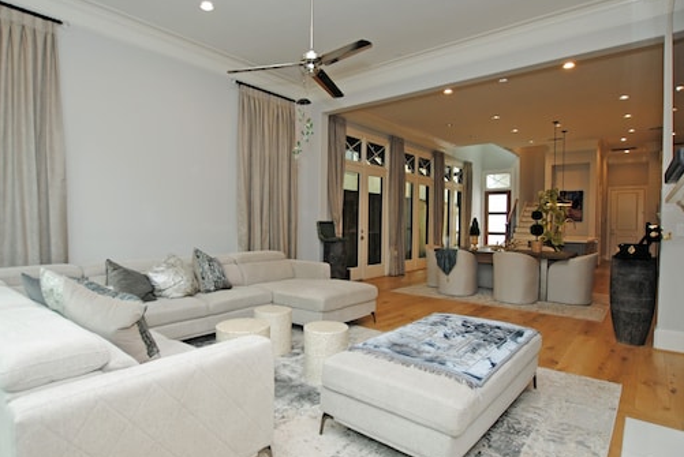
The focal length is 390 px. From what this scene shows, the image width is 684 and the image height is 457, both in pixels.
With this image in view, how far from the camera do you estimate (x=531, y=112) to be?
7020 mm

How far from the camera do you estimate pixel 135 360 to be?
1.59 meters

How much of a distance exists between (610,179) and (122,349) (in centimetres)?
1374

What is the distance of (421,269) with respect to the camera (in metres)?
9.47

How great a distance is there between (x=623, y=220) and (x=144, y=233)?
41.5 ft

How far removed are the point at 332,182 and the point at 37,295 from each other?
4.90 metres

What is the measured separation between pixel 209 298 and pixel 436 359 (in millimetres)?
2397

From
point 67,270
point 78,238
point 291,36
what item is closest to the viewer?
point 67,270

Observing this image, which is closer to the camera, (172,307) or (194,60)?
(172,307)

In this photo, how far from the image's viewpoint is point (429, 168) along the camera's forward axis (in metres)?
10.0

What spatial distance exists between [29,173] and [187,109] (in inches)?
75.4

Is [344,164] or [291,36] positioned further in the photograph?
[344,164]

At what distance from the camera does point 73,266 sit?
10.7ft

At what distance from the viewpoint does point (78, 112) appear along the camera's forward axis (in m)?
3.72

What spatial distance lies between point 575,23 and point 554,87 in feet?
5.78

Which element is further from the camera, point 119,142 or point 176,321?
point 119,142

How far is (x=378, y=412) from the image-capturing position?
6.53 ft

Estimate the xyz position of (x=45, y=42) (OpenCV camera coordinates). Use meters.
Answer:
(-2.77, -1.74, 3.46)

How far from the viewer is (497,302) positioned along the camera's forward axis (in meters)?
5.98

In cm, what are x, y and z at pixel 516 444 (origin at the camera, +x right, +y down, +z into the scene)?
(96, 120, 225)

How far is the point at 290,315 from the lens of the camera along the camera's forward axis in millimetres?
3489

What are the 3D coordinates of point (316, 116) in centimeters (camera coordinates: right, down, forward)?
(-44, -181, 630)

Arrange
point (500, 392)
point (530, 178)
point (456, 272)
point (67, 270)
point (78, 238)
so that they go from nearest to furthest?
point (500, 392)
point (67, 270)
point (78, 238)
point (456, 272)
point (530, 178)
